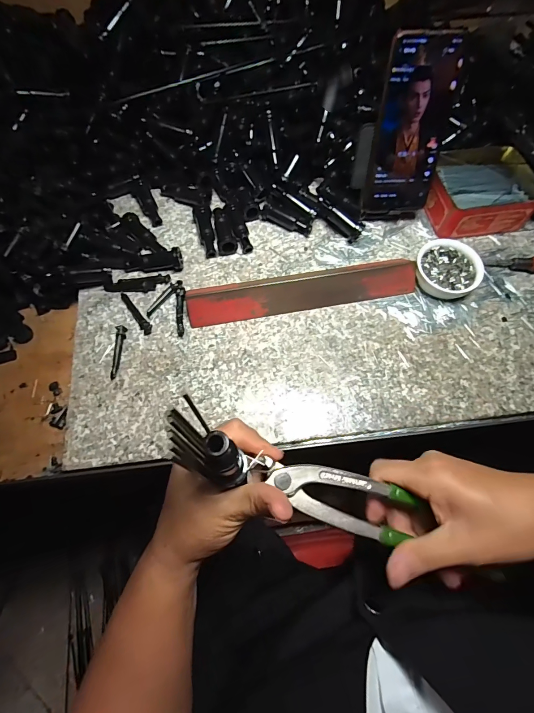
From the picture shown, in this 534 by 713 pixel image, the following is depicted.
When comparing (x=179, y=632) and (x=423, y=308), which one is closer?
(x=179, y=632)

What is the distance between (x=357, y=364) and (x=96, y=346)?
11.04 inches

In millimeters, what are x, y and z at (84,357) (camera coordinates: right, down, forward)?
(-192, 1, 376)

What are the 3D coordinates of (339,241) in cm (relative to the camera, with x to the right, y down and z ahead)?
(9.1, -14.6, 44.9)

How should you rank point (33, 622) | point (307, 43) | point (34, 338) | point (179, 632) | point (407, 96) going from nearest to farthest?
point (179, 632)
point (407, 96)
point (34, 338)
point (307, 43)
point (33, 622)

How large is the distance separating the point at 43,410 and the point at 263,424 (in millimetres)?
235

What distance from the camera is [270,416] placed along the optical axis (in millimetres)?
354

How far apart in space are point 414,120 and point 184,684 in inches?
21.95

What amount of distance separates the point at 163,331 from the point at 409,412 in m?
0.27

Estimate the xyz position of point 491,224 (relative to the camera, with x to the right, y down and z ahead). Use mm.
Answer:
(280, -165, 445)

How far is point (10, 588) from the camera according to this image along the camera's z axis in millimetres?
974

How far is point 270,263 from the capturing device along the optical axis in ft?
1.42

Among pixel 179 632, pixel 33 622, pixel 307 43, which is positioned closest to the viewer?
pixel 179 632

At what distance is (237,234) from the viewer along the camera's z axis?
43.5 cm

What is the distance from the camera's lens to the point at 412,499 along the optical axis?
25.4cm

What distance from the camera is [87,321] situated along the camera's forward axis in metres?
0.39

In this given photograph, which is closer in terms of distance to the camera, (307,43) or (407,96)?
(407,96)

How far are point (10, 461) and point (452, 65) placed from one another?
1.941 feet

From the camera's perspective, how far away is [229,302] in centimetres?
38.8

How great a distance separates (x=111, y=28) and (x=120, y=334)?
0.41 metres

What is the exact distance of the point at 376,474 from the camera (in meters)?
0.27

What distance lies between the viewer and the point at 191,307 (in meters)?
0.38
